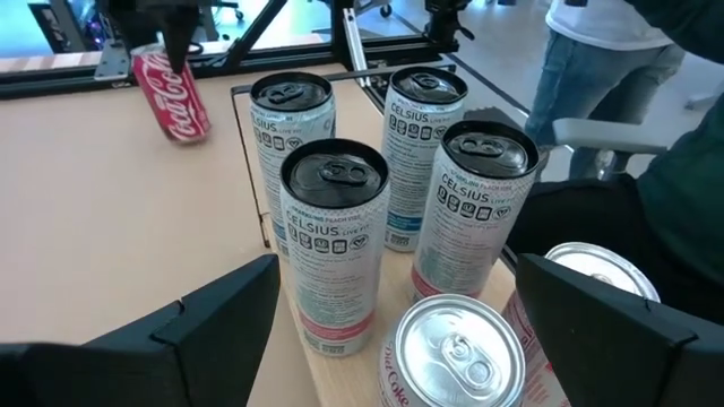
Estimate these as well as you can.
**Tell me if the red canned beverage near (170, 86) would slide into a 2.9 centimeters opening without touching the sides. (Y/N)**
N.

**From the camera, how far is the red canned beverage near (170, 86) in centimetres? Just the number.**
48.5

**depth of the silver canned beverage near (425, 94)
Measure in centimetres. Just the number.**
25.1

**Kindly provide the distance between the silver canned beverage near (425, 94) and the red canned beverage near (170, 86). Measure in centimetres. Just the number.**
39.1

